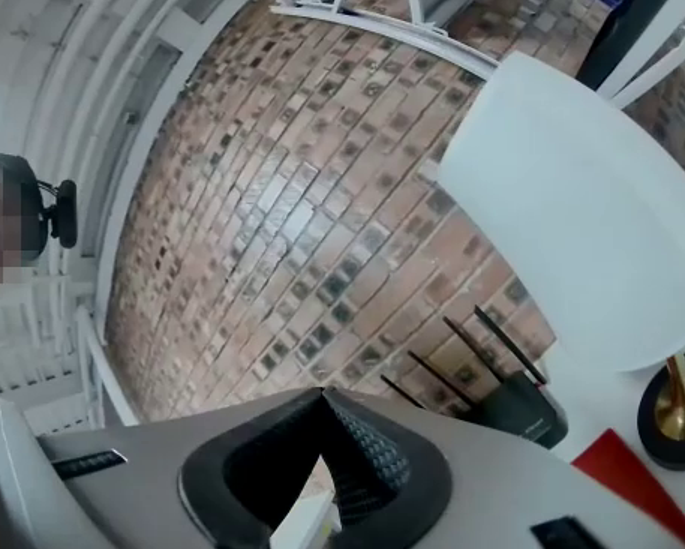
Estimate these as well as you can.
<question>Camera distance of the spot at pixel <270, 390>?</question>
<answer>approx. 66.8 cm</answer>
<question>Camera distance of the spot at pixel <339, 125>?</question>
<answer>approx. 53.6 cm</answer>
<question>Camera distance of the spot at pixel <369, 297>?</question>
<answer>approx. 54.2 cm</answer>
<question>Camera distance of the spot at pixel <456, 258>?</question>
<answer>approx. 47.1 cm</answer>
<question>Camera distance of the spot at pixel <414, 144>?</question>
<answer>approx. 48.1 cm</answer>
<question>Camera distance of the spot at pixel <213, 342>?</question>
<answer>approx. 74.8 cm</answer>
